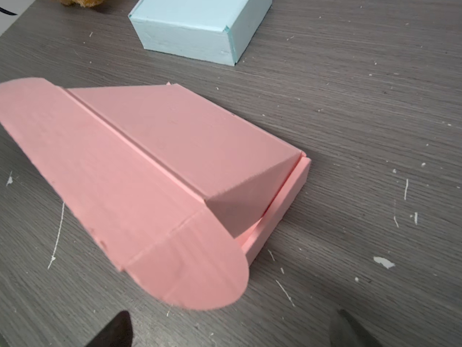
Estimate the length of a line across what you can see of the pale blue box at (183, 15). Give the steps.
True size ≈ 17.0 cm
Opposite edges: (128, 15), (264, 15)
Size in pixels = 264 - 128 = 136 px
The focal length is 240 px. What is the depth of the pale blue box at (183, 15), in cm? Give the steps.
Depth = focal length × true size / size in pixels = 240 × 17.0 / 136 = 30.0 cm
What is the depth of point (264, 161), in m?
0.152
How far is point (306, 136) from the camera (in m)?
0.228
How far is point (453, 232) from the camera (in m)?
0.170
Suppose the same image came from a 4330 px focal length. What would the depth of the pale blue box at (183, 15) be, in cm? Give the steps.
Depth = focal length × true size / size in pixels = 4330 × 17.0 / 136 = 541.2 cm
